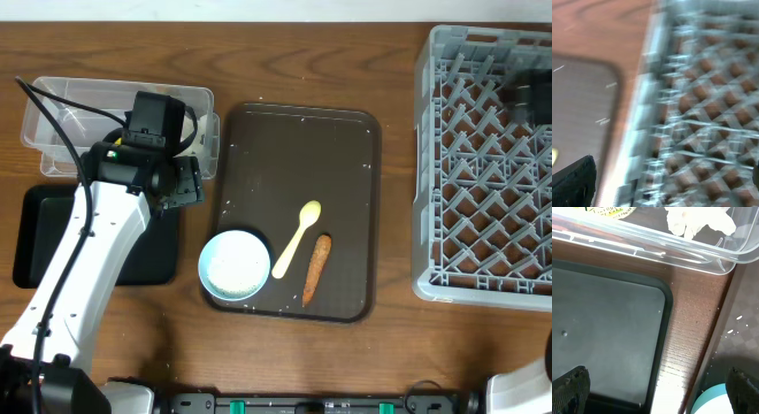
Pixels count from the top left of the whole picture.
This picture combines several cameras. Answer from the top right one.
the grey rack at (749, 86) lateral offset from jaws: Right: 135 mm
distance from camera to the grey rack at (749, 86): 330 mm
